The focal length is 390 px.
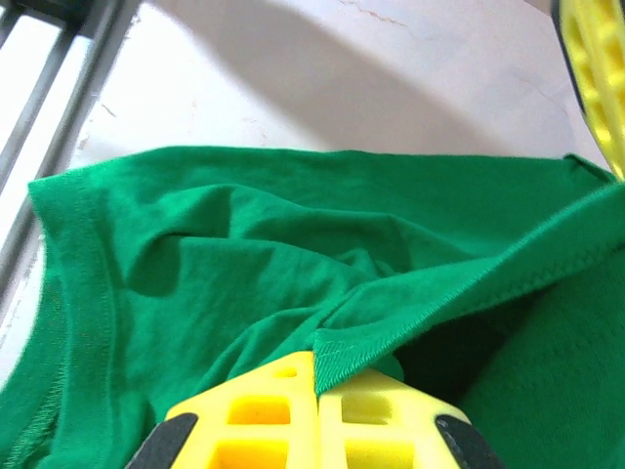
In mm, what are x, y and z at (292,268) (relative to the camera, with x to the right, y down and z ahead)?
(-10, 18, 203)

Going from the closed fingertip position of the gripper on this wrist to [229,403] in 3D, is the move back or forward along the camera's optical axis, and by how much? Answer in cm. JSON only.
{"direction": "back", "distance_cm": 2.5}

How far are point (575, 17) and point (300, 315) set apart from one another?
0.154 meters

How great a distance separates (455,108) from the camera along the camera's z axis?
0.382 meters

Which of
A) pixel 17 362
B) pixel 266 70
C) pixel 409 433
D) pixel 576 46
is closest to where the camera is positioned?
pixel 409 433

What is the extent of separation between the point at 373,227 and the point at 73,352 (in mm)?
180

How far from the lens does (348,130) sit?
1.015 ft

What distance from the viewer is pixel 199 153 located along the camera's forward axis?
24.0 centimetres

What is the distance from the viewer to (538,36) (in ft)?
1.745

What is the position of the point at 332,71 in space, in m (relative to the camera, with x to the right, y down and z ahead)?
(0.019, -0.140, 0.329)

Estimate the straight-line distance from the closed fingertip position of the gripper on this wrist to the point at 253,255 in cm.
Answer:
11.4

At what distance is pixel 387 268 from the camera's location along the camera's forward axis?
10.01 inches

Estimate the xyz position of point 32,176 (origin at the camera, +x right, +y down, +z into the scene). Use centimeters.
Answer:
(-14.8, -3.1, 20.2)

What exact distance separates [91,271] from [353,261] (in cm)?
14.4

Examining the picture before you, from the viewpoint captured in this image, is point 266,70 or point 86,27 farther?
point 266,70

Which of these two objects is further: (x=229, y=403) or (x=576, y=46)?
(x=576, y=46)

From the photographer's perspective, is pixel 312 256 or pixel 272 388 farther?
pixel 312 256

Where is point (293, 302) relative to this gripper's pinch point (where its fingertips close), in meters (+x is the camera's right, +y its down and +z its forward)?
(-0.010, 0.002, 0.107)

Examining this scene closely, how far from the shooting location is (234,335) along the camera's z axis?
0.644 ft

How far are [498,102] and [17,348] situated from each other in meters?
0.467

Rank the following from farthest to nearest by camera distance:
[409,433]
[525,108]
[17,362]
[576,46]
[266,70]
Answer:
[525,108] > [266,70] > [17,362] > [576,46] > [409,433]

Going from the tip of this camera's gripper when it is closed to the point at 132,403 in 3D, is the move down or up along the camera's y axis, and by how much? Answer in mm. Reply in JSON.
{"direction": "down", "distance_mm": 43}

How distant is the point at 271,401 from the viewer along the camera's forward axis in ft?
0.235

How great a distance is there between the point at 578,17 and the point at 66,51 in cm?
26.7

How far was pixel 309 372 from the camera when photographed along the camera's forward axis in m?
0.079

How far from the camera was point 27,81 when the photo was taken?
0.220 meters
